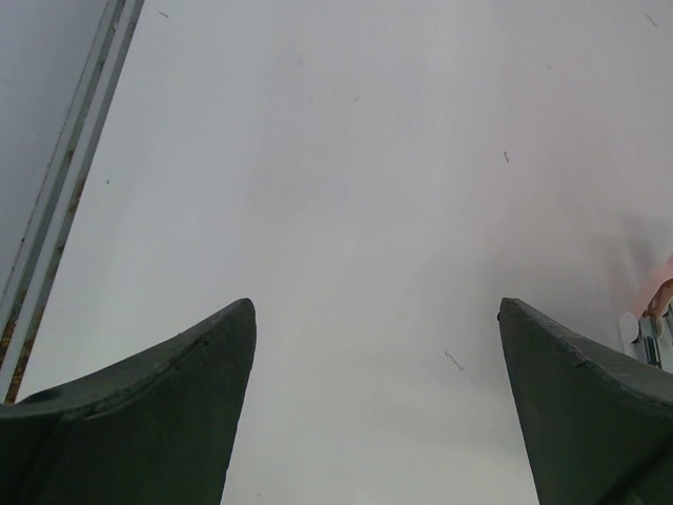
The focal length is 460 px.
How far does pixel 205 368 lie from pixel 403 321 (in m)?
0.305

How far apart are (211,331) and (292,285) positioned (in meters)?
0.294

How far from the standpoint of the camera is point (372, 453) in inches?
14.45

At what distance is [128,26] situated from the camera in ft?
1.649

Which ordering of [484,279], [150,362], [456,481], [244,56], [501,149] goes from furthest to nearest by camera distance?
[244,56] > [501,149] > [484,279] > [456,481] > [150,362]

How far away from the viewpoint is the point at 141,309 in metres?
0.405

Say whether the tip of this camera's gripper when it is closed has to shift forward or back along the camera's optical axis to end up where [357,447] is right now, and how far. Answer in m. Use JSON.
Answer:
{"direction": "forward", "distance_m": 0.220}

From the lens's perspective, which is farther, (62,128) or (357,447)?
(62,128)

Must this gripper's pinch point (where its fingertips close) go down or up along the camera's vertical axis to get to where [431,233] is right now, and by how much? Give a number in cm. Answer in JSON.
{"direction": "up", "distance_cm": 3.7}

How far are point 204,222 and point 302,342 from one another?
0.467 ft

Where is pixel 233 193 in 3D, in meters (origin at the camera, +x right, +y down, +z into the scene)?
(-0.095, -0.056, 0.438)

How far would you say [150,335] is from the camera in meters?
0.398

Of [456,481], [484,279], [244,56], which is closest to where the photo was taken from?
[456,481]

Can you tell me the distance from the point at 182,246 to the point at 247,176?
8.8 centimetres

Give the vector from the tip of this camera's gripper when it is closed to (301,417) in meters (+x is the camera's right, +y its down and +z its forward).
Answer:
(-0.042, 0.117, 0.228)

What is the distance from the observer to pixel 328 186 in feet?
1.441

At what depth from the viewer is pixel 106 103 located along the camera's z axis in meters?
0.474

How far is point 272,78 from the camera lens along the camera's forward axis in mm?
477

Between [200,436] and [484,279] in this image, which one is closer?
[200,436]

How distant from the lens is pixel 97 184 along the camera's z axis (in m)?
0.441

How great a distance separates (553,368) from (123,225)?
1.346 ft

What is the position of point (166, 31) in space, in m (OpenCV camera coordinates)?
(-0.176, -0.232, 0.495)

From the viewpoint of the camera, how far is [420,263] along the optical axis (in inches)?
16.35

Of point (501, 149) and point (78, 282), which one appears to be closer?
point (78, 282)

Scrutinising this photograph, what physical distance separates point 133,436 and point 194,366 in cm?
2.4

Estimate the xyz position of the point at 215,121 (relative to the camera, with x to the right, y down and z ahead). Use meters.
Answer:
(-0.118, -0.129, 0.461)

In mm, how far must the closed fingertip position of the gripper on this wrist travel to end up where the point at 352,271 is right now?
265
